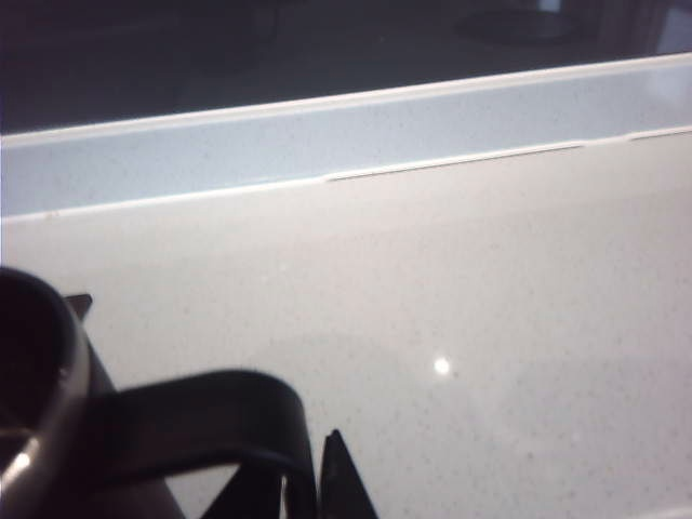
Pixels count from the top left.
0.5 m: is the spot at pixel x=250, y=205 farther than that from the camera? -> No
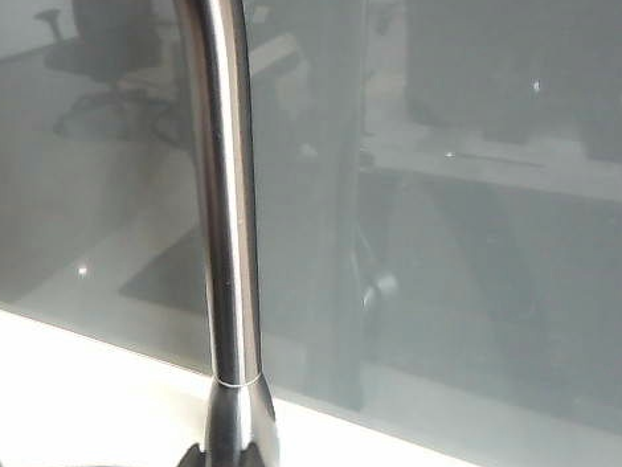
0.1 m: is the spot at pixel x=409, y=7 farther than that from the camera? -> Yes
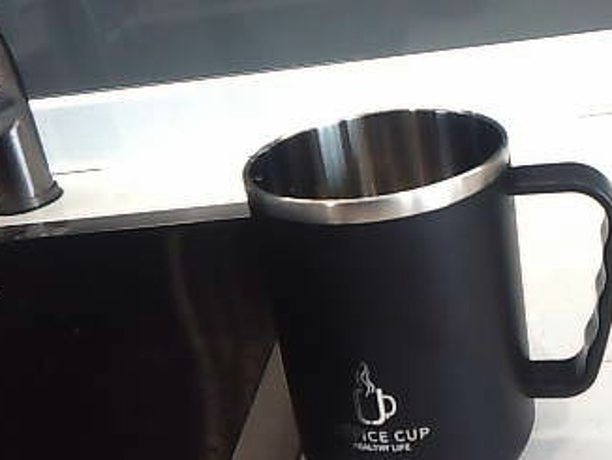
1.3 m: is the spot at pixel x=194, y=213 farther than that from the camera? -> No
